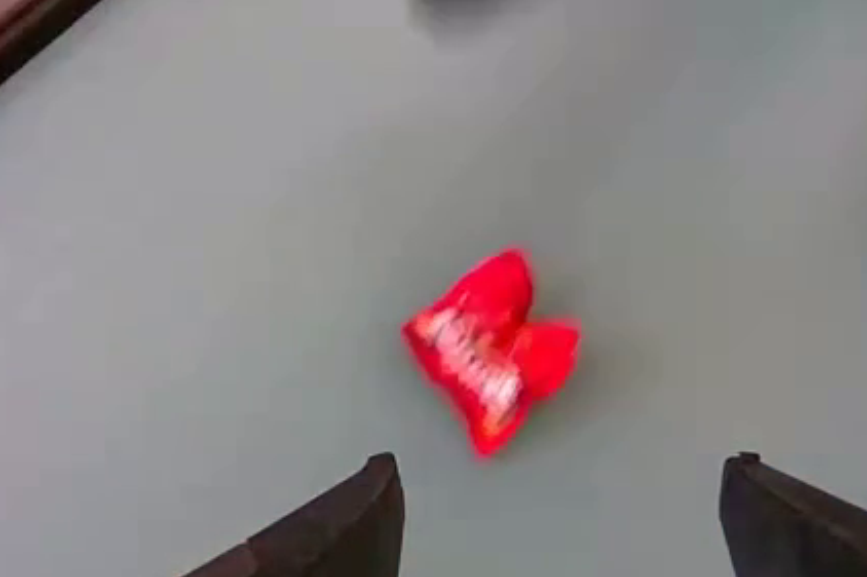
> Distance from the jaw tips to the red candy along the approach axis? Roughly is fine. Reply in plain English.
The fingertips would draw level with the red candy after a forward move of 17 centimeters.
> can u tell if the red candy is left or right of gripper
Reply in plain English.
For alignment with the red candy, the direction of travel is left.
